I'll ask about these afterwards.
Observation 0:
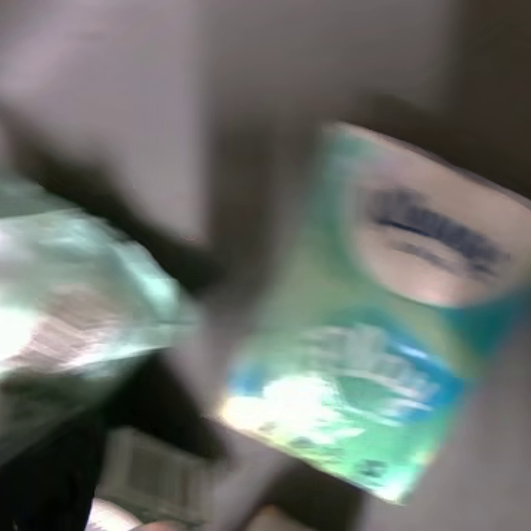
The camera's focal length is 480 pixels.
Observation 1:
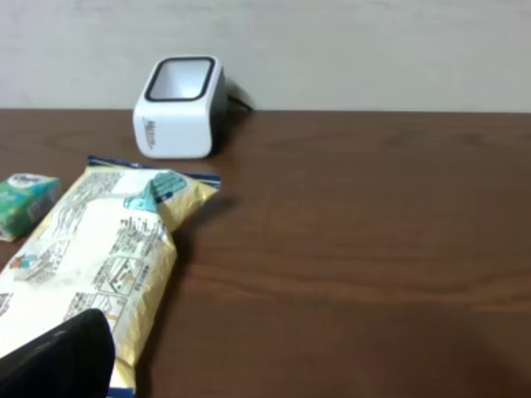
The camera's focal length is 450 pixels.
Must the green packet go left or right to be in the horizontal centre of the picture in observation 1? right
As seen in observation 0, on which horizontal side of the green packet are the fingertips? left
